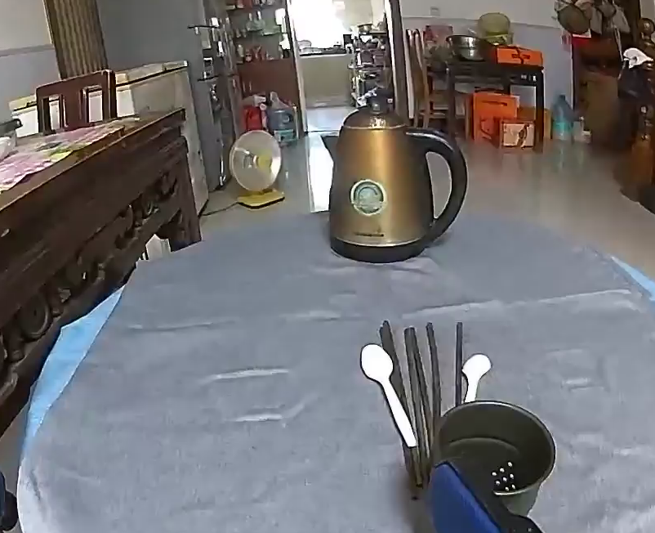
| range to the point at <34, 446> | 38.3cm |
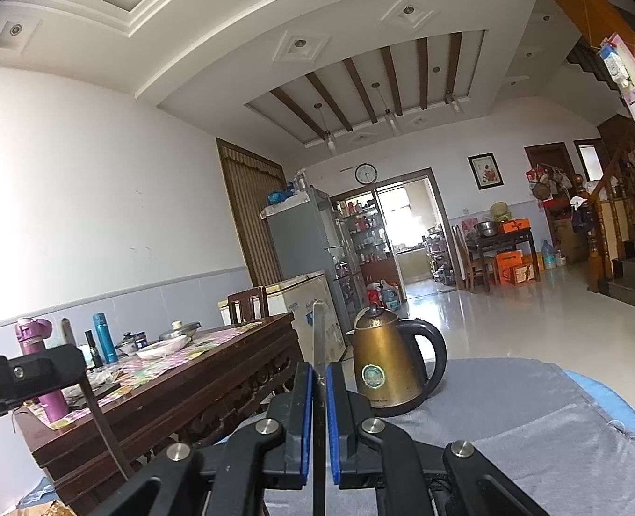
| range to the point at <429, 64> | 253.6cm |
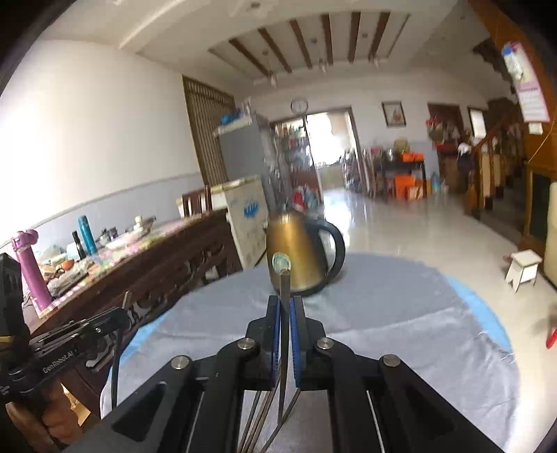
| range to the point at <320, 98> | 367.0cm |
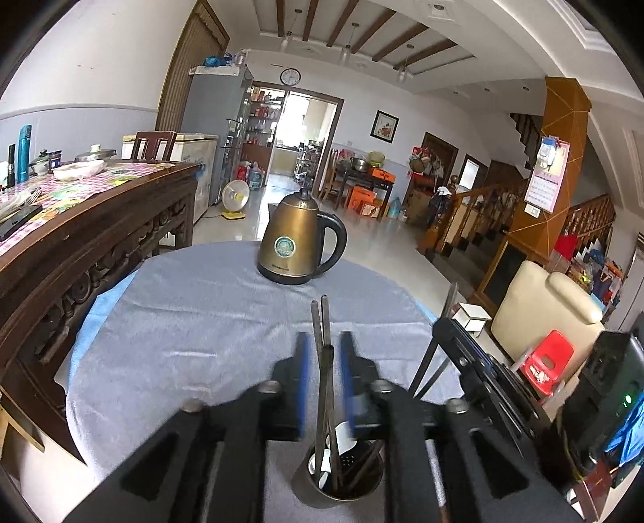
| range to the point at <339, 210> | 406.0cm |
